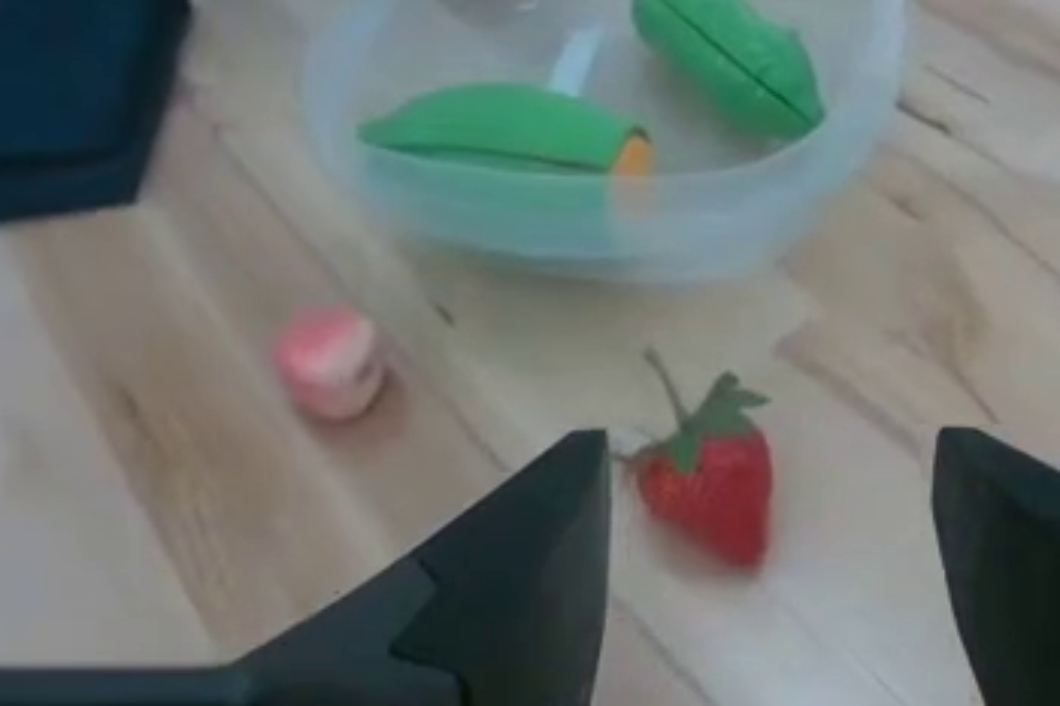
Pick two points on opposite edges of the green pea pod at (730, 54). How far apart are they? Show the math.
Physical span ~ 2.9 cm
Endpoints: (701, 85), (764, 20)
Apparent span = sqrt((764 - 701)**2 + (85 - 20)**2) = 91 px
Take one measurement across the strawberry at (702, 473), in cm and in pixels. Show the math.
Physical span ~ 4.0 cm
Endpoints: (691, 537), (719, 376)
Apparent span = sqrt((719 - 691)**2 + (537 - 376)**2) = 163 px
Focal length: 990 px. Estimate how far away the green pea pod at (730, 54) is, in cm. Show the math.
Distance = focal length * physical span / apparent span = 990 * 2.9 / 91 = 31.5 cm
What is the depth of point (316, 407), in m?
0.262
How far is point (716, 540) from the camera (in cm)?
22.6
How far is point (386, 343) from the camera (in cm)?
28.5
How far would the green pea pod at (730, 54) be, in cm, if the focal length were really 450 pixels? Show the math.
Distance = focal length * physical span / apparent span = 450 * 2.9 / 91 = 14.3 cm
